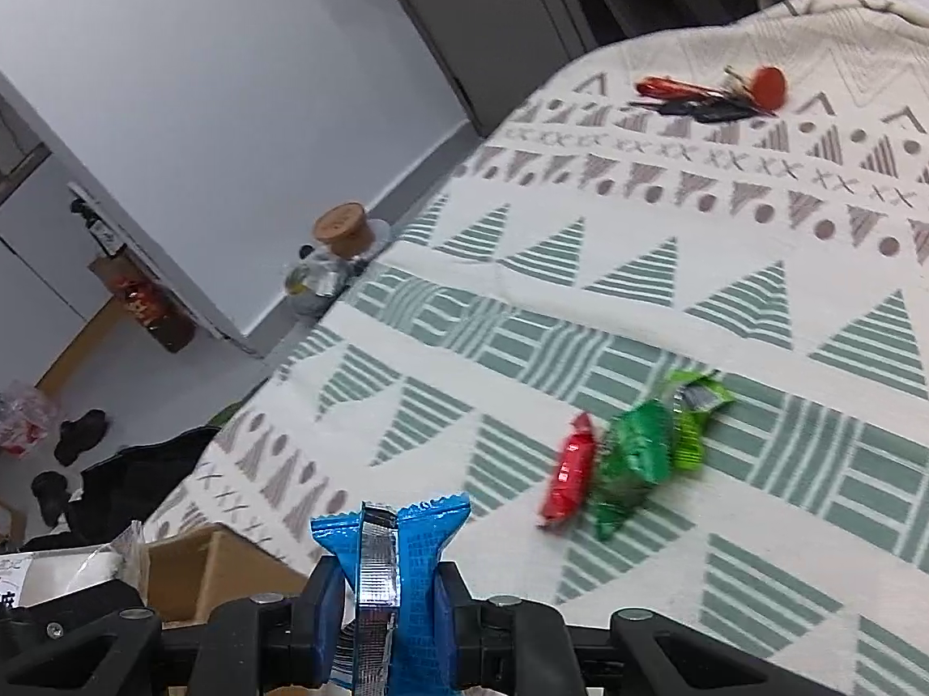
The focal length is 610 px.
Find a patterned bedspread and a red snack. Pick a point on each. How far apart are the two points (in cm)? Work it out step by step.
Patterned bedspread: at (777, 282), depth ≈ 29.2 cm
Red snack: at (568, 470), depth ≈ 28.9 cm
Difference in the image plane ≈ 17.3 cm
Depth difference = 29.2 - 28.9 = 0.3 cm
Straight-line distance = √(difference in the image plane² + depth difference²) = √(17.3² + 0.3²) = 17.3 cm
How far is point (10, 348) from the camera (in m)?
2.133
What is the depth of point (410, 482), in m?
0.369
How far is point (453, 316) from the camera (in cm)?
44.7
